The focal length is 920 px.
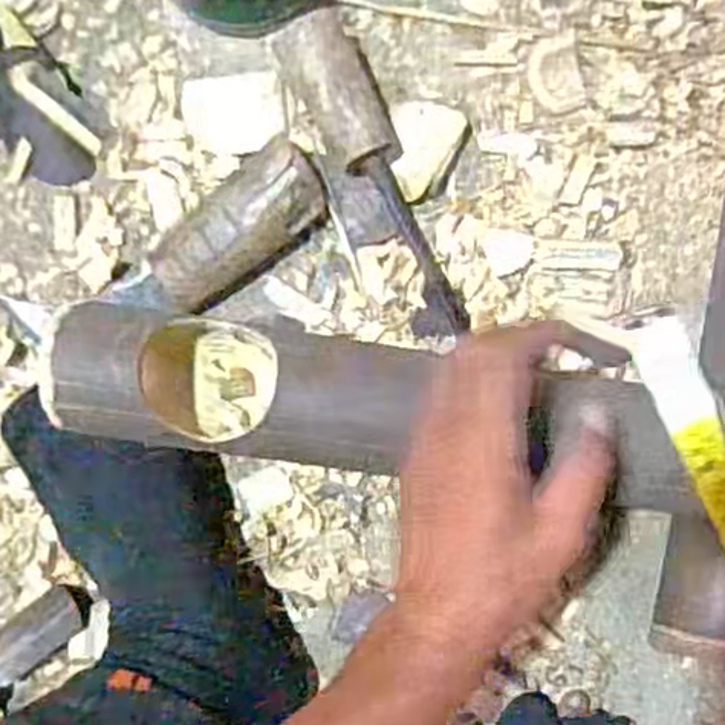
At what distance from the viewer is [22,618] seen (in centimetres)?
60.0

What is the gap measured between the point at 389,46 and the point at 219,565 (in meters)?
0.330

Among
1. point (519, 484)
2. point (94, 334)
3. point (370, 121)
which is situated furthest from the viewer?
point (370, 121)

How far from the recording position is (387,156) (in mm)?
600

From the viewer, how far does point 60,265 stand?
2.036 feet

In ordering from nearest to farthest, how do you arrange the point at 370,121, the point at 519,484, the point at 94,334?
the point at 519,484, the point at 94,334, the point at 370,121

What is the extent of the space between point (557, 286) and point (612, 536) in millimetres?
162

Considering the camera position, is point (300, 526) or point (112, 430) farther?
point (300, 526)

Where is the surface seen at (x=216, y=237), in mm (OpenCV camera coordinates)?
(-78, -67, 579)

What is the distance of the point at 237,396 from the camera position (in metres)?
0.542

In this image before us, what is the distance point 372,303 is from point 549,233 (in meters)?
0.119

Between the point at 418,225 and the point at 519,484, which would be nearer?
the point at 519,484

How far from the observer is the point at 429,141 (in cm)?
60.0

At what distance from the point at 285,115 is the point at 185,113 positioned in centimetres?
5.9

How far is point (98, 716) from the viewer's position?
1.494 ft

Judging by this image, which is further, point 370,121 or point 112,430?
point 370,121

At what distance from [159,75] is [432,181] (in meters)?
0.171

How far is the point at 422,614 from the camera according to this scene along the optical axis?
382 mm

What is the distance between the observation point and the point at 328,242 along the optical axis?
60.2 centimetres

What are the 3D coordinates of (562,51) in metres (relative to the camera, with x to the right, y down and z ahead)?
(0.126, -0.188, 0.591)

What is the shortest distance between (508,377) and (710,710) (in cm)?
31.6

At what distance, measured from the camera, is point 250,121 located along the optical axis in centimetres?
61.4

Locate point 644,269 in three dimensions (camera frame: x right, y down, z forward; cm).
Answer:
(18.1, -5.9, 58.4)
